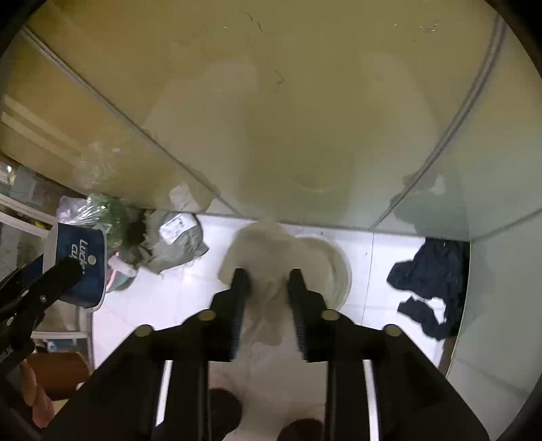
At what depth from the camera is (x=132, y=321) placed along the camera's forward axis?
0.645 meters

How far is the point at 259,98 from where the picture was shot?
0.454 ft

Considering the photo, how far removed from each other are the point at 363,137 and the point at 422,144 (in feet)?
0.193

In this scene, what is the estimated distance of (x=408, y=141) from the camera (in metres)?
0.141

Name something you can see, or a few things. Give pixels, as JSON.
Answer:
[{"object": "white bin", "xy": [334, 268]}, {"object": "soft crumpled tissue", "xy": [268, 251]}]

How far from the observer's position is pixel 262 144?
0.676ft

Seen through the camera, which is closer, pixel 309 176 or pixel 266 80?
pixel 266 80

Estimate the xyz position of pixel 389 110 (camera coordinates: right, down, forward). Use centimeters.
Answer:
(9.2, -8.4, 11.6)

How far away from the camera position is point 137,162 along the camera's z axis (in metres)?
0.289

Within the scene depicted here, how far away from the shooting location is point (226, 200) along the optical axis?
43.7 cm

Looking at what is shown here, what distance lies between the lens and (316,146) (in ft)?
0.625

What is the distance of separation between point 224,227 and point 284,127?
0.493 meters

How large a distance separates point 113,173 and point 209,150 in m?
0.286

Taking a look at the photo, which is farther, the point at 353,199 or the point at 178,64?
the point at 353,199

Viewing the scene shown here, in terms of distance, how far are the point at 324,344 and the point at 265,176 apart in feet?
0.811

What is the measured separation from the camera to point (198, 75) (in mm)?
118

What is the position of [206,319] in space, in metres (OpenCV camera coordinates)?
(-0.024, 0.040, 0.078)

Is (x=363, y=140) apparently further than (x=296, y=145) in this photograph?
No
